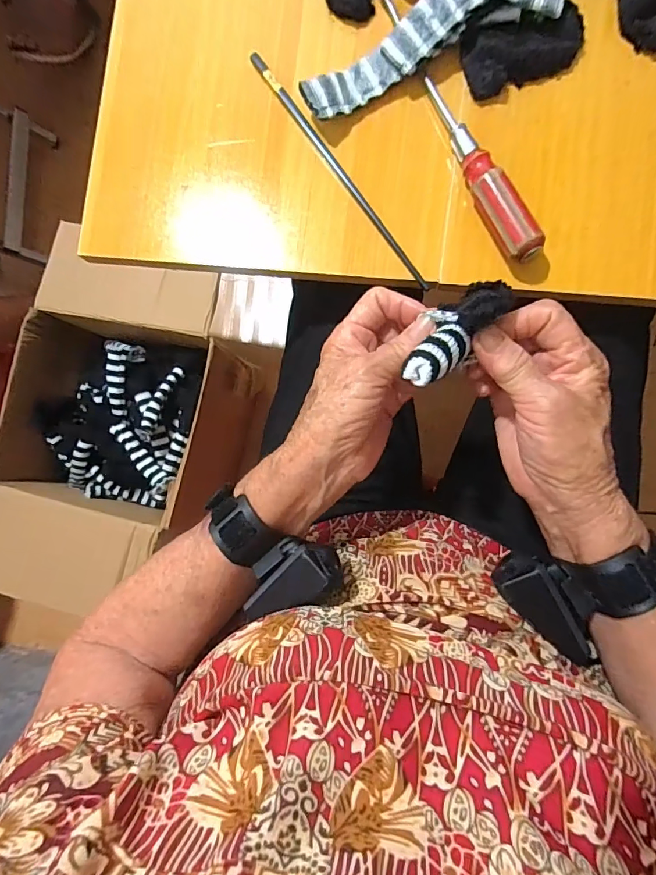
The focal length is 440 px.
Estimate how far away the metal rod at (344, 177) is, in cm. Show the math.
Edges: (251, 54), (427, 290)
Real size ≈ 22.7 cm
Size in the image = √((427 − 251)² + (290 − 54)²) = 294 px
Distance from the camera = focal length × real size / size in the image = 440 × 22.7 / 294 = 34.0 cm
